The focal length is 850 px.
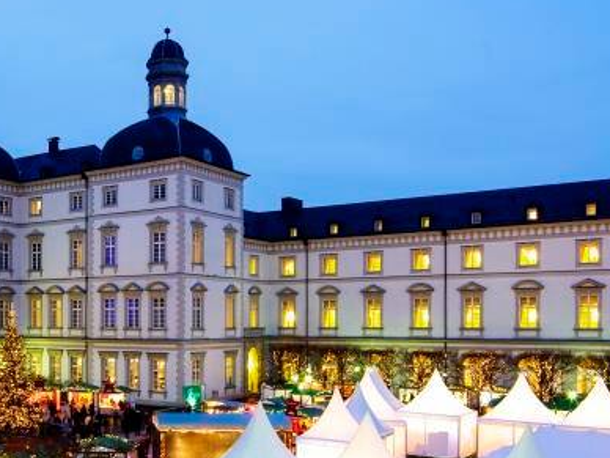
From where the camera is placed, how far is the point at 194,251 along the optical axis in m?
51.0

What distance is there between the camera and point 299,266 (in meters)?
65.0

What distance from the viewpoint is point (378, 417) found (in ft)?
119

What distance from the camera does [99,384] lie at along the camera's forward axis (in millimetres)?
52187

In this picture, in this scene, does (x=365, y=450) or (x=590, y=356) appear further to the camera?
(x=590, y=356)

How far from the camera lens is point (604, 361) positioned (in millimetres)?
53193

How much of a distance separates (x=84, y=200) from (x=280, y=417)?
72.2 feet

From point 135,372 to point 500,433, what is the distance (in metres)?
23.4

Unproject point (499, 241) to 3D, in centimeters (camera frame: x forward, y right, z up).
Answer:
(5846, 1218, -57)

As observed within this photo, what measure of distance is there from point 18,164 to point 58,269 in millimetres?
11074

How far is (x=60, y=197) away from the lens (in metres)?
55.1

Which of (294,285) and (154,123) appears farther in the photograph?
(294,285)

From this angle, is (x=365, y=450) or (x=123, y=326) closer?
(x=365, y=450)

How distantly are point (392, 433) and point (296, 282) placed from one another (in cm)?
3040

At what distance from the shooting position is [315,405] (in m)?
48.6

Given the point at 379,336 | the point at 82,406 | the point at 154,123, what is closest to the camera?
the point at 82,406

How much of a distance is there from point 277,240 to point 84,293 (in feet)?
55.6

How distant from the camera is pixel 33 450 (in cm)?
2328

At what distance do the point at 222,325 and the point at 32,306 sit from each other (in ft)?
44.3

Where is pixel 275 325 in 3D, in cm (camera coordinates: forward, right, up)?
(6553, -248, -706)

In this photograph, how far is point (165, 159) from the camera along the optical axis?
4967cm

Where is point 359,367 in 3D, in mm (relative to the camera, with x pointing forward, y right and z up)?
(58162, 3159, -8802)

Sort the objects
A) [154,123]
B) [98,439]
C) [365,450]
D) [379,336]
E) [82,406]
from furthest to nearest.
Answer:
[379,336], [154,123], [82,406], [98,439], [365,450]
